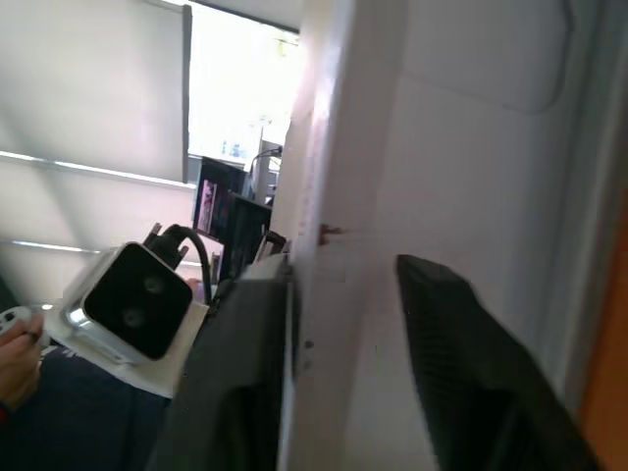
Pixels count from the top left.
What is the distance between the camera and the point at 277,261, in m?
0.097
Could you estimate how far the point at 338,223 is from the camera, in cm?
9.9
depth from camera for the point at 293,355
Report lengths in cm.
9.5
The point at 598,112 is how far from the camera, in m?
0.108
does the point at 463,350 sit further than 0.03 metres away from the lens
Yes
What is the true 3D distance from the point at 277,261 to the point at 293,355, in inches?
0.9
